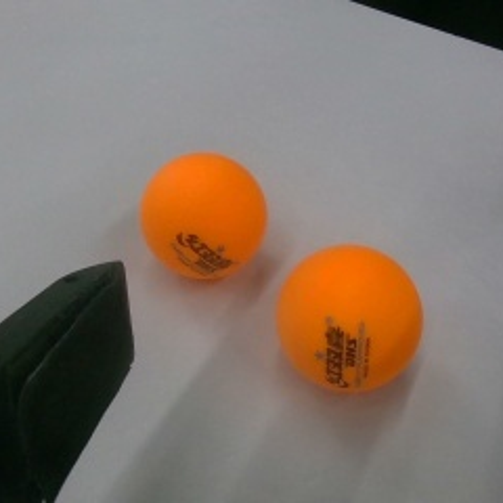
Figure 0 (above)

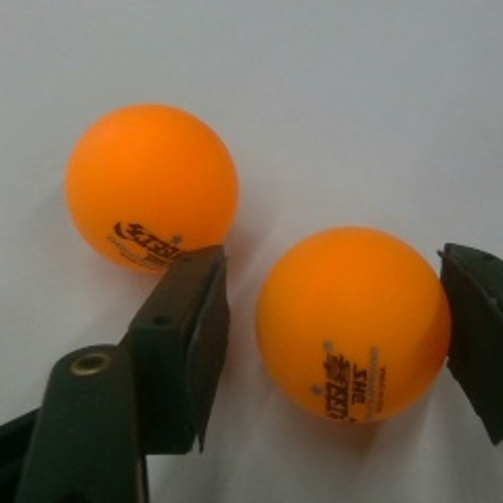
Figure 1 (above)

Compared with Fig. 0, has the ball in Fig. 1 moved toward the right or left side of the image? left
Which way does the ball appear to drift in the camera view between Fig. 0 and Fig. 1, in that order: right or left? left
